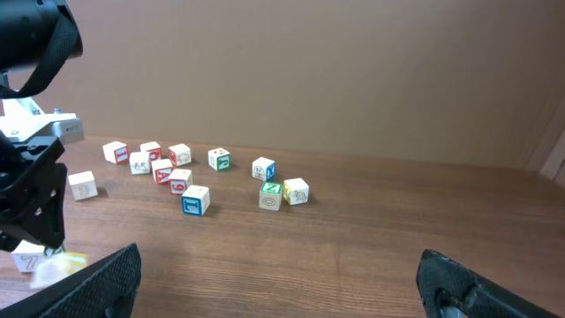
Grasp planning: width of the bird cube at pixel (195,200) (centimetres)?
3.9 centimetres
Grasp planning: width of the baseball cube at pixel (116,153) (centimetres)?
4.4 centimetres
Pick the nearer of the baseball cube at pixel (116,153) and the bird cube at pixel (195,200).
The bird cube
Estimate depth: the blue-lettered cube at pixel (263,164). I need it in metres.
0.509 metres
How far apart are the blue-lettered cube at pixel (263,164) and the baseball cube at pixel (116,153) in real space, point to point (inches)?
11.0 inches
